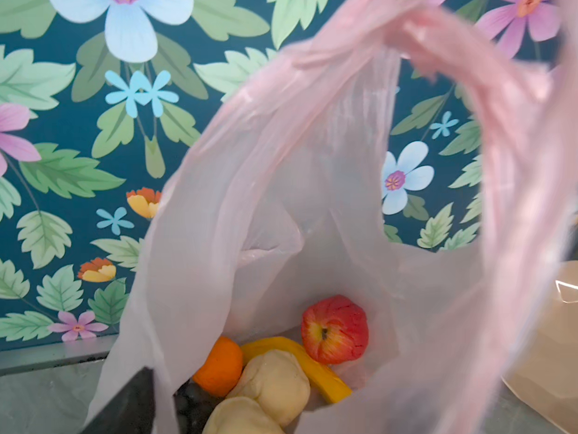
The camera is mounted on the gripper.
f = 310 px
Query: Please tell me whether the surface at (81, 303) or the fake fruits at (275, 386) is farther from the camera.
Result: surface at (81, 303)
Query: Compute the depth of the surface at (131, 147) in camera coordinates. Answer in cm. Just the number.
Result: 25.9
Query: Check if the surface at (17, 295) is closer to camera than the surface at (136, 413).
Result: Nope
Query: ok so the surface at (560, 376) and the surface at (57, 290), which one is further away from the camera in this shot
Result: surface at (560, 376)
